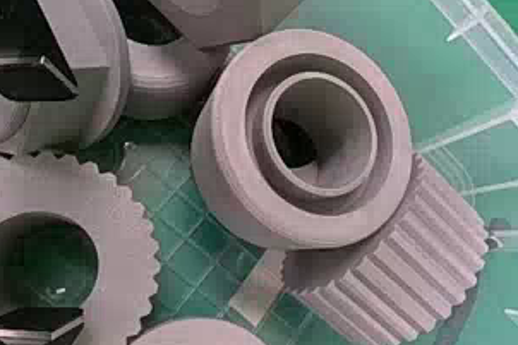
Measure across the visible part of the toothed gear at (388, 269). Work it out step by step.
Real span ≈ 9.4 cm
Edge pixels: (324, 318), (470, 208)
Span in the image = √((470 − 324)² + (318 − 208)²) = 183 px
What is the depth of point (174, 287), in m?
0.229
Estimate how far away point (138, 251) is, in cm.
16.5
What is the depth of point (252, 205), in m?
0.146
